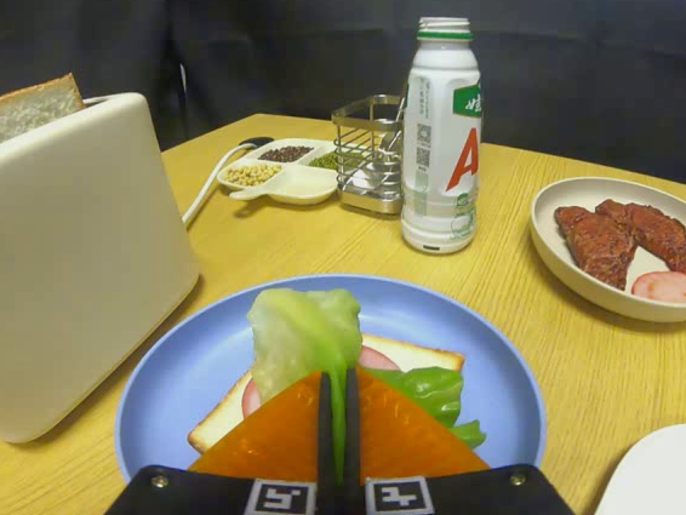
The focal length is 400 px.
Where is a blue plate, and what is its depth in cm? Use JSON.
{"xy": [179, 361], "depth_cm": 20.7}
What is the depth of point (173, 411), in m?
0.183
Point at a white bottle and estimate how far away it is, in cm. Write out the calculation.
Pixel: (442, 138)
Edge pixels: (402, 133), (480, 137)
Apparent size = sqrt((480 - 402)^2 + (137 - 133)^2) = 78 px
Real size ≈ 5.7 cm
Distance = focal length * real size / apparent size = 400 * 5.7 / 78 = 29.2 cm
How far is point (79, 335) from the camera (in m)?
0.186
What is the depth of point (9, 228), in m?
0.140
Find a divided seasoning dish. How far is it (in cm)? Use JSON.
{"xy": [284, 172], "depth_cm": 44.7}
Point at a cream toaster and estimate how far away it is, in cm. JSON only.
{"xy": [34, 253], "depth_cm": 15.6}
